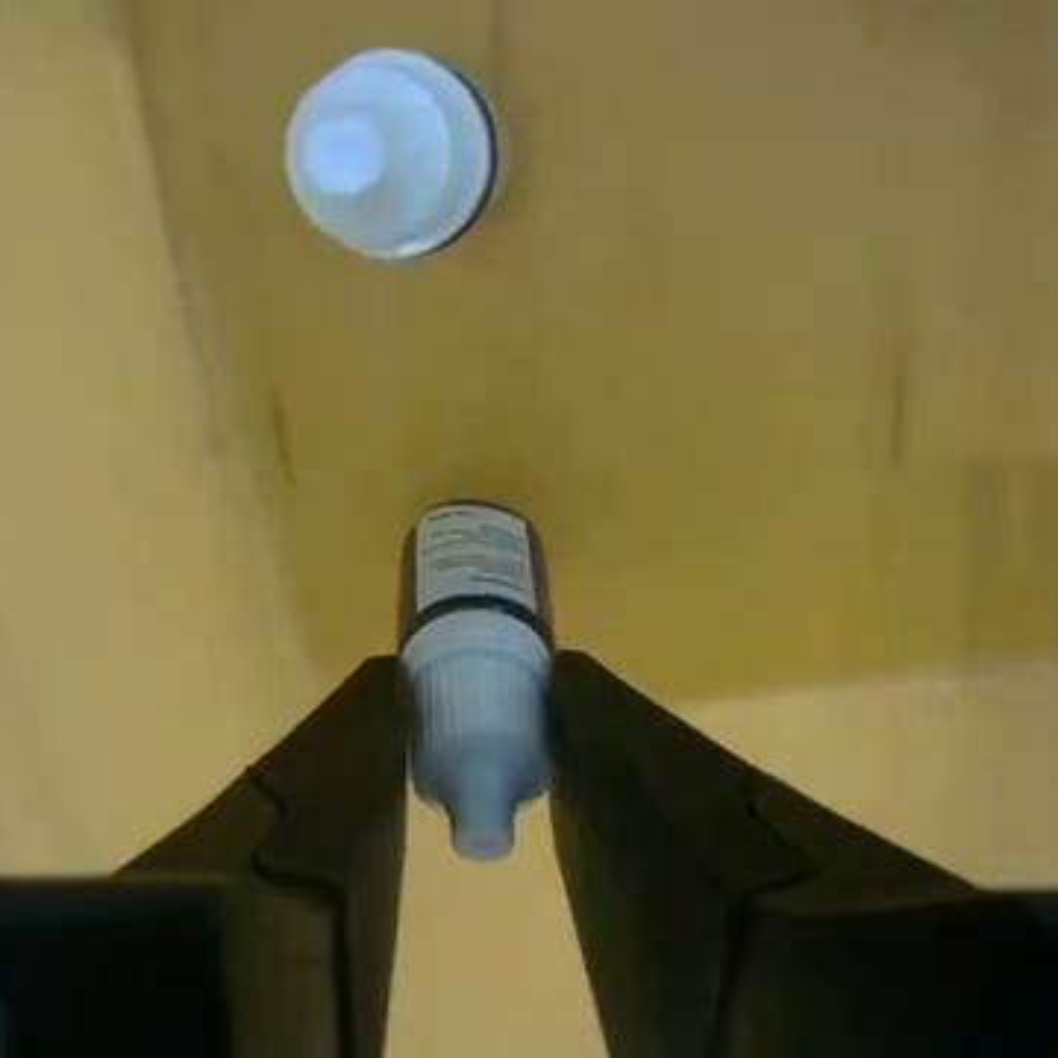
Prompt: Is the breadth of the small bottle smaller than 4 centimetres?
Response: yes

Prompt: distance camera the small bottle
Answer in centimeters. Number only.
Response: 9.8

